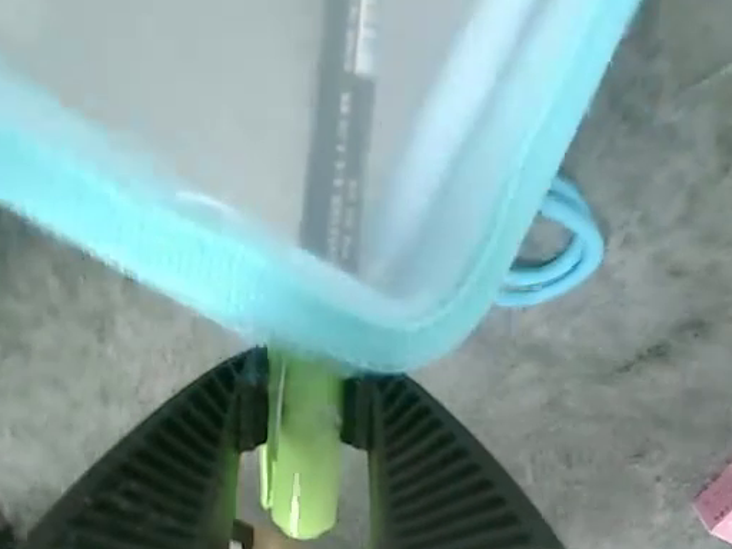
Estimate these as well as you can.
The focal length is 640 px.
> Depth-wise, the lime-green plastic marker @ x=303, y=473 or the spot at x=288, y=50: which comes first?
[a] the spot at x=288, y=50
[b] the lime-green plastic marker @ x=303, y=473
b
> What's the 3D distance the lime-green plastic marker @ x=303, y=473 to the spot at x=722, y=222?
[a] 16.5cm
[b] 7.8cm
a
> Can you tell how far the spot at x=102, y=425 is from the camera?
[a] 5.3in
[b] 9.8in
b
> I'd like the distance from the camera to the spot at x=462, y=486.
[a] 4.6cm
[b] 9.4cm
b
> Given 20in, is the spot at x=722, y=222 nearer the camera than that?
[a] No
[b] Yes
b
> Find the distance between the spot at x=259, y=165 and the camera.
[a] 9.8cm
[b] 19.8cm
b
